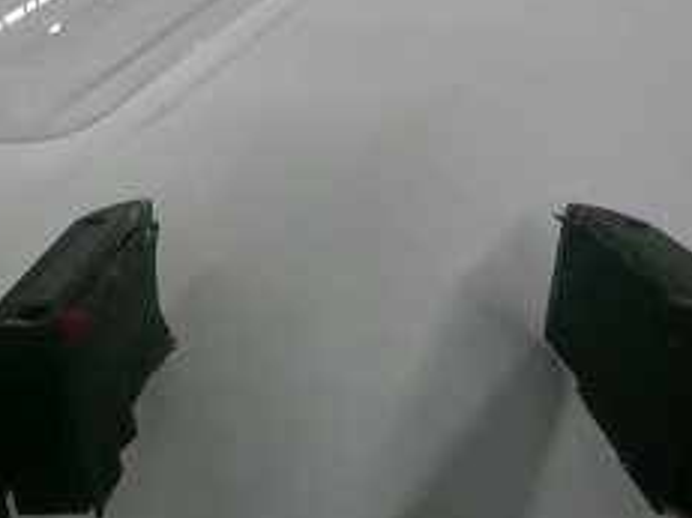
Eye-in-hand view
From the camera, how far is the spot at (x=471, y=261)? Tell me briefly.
Approximately 11.8 cm.
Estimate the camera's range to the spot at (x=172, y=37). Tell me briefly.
Maybe 13.2 cm.
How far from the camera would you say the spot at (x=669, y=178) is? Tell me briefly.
Maybe 12.8 cm.
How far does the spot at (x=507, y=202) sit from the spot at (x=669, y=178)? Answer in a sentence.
It's about 3.2 cm.
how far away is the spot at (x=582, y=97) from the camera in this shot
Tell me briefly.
13.4 cm, roughly.
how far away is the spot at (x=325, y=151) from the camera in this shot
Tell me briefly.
Roughly 12.4 cm from the viewpoint.
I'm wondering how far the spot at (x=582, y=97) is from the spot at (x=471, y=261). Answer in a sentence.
I'd say 4.5 cm.
